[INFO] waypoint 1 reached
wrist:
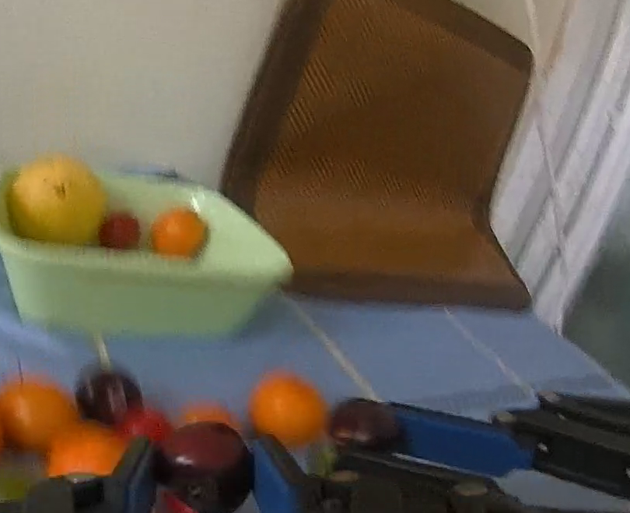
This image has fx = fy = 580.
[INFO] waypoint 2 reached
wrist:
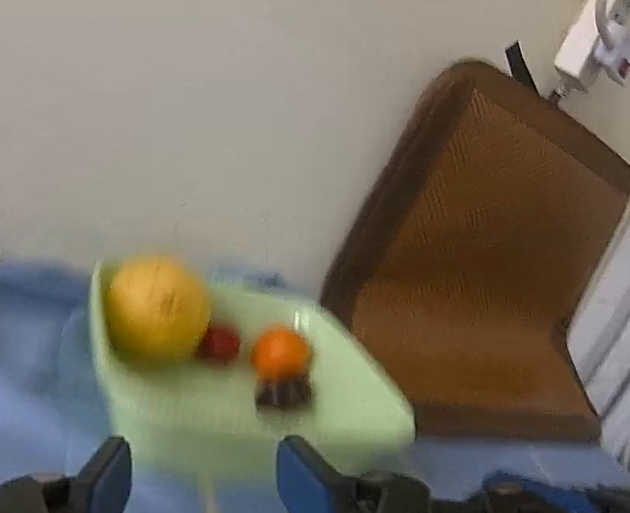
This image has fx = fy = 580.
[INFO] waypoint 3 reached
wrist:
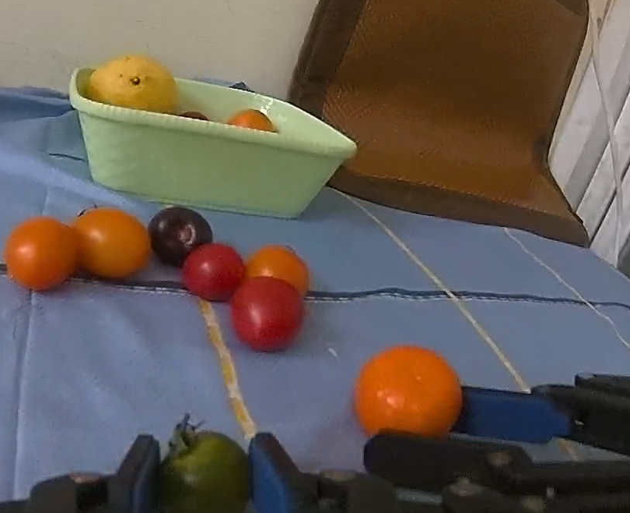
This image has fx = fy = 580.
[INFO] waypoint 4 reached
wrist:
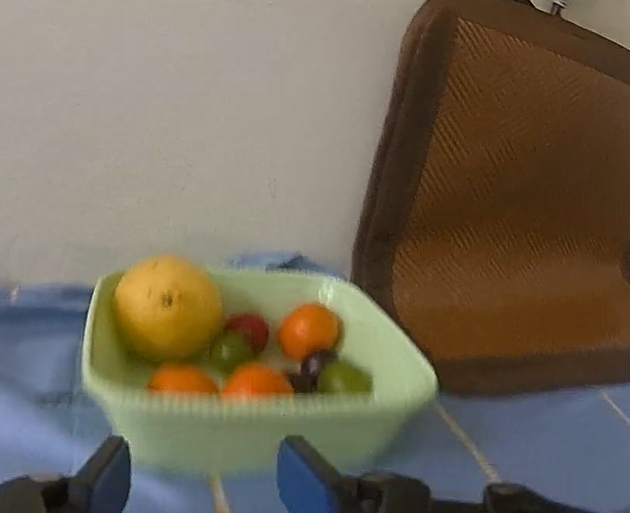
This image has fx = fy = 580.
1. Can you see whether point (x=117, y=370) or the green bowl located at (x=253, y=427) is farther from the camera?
point (x=117, y=370)
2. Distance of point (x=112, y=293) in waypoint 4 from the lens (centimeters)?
33.8
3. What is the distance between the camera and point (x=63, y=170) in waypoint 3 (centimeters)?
30.8
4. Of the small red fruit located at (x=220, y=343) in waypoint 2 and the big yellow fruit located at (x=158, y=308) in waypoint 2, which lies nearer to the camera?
big yellow fruit
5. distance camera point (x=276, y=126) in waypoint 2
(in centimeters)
41.1
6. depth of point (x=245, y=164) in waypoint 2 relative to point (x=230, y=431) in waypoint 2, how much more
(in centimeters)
17.7
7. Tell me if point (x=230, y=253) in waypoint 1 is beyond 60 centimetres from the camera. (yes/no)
No.
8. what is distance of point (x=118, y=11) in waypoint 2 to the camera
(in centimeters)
32.7
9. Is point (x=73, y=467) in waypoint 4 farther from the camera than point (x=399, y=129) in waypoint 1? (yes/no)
No.
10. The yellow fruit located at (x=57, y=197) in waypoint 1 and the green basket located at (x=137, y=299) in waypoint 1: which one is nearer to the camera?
green basket
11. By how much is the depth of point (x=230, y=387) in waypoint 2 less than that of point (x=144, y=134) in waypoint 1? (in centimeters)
9.9
